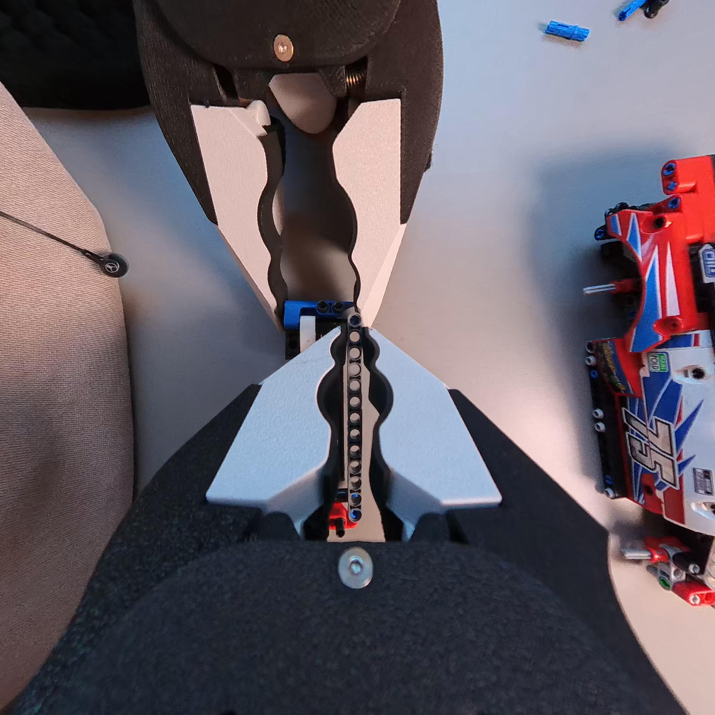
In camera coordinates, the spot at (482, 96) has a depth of 18.3 centimetres.
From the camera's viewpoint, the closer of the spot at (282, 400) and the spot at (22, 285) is the spot at (282, 400).
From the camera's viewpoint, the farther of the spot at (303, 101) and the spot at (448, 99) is the spot at (448, 99).
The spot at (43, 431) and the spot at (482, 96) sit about 29.3 centimetres from each other.
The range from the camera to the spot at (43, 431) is 13.4 centimetres.
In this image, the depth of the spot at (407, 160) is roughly 11.0 centimetres.
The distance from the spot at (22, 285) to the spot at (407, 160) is 17.4 centimetres.
